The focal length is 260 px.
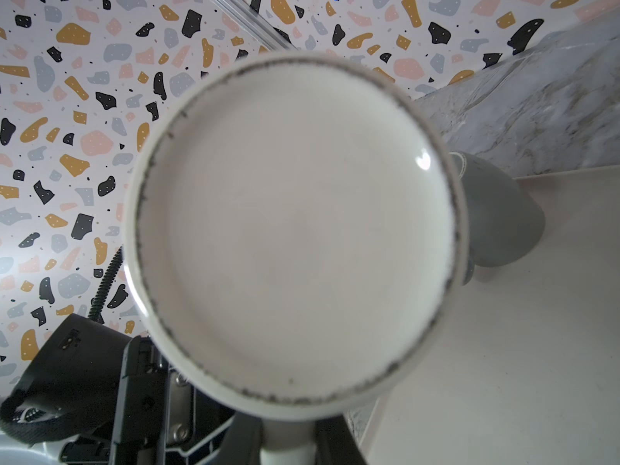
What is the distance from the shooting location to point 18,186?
50.3cm

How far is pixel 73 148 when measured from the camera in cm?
53.1

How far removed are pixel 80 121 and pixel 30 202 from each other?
196 millimetres

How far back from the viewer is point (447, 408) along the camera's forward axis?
10.12 inches

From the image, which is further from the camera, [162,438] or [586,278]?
[586,278]

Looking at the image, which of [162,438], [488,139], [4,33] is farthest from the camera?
[4,33]

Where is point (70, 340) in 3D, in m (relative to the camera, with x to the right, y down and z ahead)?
(-0.155, 0.065, 0.155)

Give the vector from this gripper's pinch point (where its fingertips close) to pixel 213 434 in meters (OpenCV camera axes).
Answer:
(-0.035, 0.033, 0.017)

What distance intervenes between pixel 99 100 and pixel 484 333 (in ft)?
2.560

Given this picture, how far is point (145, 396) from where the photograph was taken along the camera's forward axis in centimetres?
12.5

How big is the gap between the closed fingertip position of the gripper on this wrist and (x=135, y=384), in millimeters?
88

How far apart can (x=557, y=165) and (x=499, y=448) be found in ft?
0.826

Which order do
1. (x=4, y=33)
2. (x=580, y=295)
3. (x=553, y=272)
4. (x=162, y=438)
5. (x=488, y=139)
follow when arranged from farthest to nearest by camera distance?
1. (x=4, y=33)
2. (x=488, y=139)
3. (x=553, y=272)
4. (x=580, y=295)
5. (x=162, y=438)

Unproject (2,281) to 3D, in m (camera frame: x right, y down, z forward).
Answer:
(-0.668, 0.100, 0.508)

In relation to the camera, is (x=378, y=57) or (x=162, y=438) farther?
(x=378, y=57)

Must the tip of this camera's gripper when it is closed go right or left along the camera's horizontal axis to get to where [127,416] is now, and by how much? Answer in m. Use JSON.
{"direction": "left", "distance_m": 0.080}

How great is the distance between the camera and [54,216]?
0.531 m

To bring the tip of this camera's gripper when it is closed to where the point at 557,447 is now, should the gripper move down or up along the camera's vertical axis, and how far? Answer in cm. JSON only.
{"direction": "down", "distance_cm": 8.8}

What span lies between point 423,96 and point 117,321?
2.813 feet

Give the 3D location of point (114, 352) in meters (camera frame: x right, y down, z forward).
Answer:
(-0.134, 0.077, 0.168)

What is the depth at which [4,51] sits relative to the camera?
18.54 inches

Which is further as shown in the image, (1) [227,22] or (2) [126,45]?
(1) [227,22]

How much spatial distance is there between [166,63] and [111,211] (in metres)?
0.344

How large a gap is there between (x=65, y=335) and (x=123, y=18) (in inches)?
26.56

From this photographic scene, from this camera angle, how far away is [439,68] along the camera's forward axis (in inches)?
20.17

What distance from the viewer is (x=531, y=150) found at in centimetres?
31.4

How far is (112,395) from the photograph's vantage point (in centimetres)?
16.0
